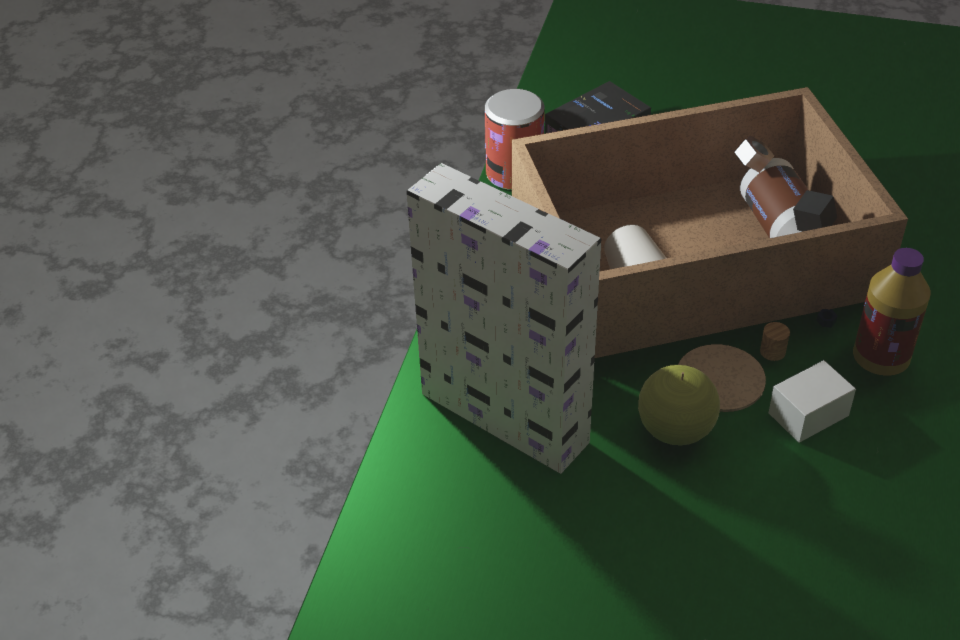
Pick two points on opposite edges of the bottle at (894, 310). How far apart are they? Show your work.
Physical size ≈ 6.1 cm
Opposite edges: (865, 303), (923, 318)
Size in pixels = sqrt((923 - 865)^2 + (318 - 303)^2) = 60 px
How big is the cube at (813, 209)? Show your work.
Physical size ≈ 4.4 cm
Opposite edges: (794, 213), (834, 205)
Size in pixels = sqrt((834 - 794)^2 + (213 - 205)^2) = 41 px
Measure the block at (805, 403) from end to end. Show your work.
Physical size ≈ 8.3 cm
Opposite edges: (776, 420), (846, 381)
Size in pixels = sqrt((846 - 776)^2 + (420 - 381)^2) = 80 px
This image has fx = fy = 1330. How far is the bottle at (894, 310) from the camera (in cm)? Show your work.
Distance from the camera = focal length * physical size / size in pixels = 1330 * 6.1 / 60 = 135.2 cm
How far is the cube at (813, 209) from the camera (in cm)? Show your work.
Distance from the camera = focal length * physical size / size in pixels = 1330 * 4.4 / 41 = 142.7 cm
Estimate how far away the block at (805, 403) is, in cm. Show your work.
Distance from the camera = focal length * physical size / size in pixels = 1330 * 8.3 / 80 = 138.0 cm
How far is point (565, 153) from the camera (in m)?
1.601
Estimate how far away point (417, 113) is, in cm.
337.1
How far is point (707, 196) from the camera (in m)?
1.681
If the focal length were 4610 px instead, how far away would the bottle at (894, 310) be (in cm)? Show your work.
Distance from the camera = focal length * physical size / size in pixels = 4610 * 6.1 / 60 = 468.7 cm
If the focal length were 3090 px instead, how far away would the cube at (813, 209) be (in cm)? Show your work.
Distance from the camera = focal length * physical size / size in pixels = 3090 * 4.4 / 41 = 331.6 cm
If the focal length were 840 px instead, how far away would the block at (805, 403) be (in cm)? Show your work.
Distance from the camera = focal length * physical size / size in pixels = 840 * 8.3 / 80 = 87.2 cm
